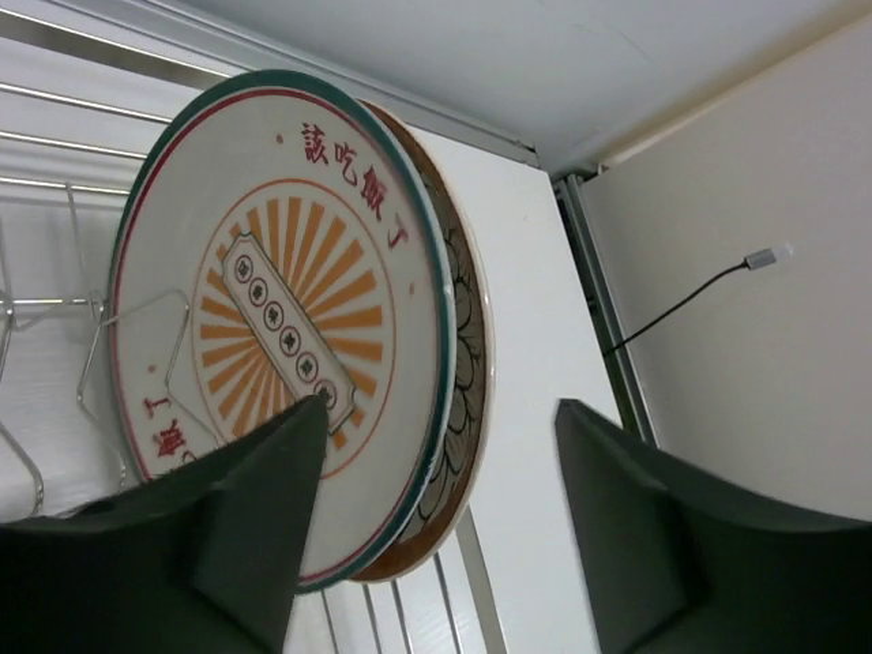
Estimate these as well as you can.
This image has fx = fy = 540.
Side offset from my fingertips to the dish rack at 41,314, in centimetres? Left by 19.6cm.
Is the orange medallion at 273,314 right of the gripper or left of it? Left.
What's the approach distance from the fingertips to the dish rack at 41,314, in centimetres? 9.9cm.
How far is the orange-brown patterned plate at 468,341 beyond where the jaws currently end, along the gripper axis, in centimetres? 2.5cm.
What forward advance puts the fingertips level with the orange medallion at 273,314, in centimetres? 6.6cm.
